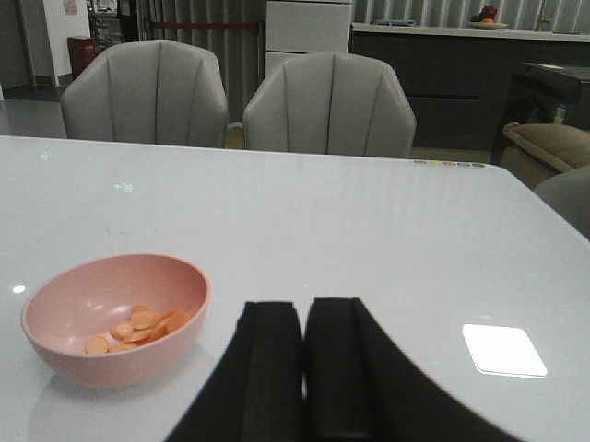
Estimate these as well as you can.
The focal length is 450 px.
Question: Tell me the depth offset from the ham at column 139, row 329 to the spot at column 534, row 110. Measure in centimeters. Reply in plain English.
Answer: The difference in camera distance, the spot at column 534, row 110 minus the ham at column 139, row 329, is 140cm.

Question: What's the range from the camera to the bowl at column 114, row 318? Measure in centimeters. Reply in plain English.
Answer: Seen from the camera, the bowl at column 114, row 318 lies at a depth of 39cm.

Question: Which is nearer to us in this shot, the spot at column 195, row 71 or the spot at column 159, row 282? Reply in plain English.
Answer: The spot at column 195, row 71 and the spot at column 159, row 282 differ in depth, and the closer of them is the spot at column 159, row 282.

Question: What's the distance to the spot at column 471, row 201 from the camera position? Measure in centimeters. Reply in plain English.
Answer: The camera is separated from the spot at column 471, row 201 by 72cm.

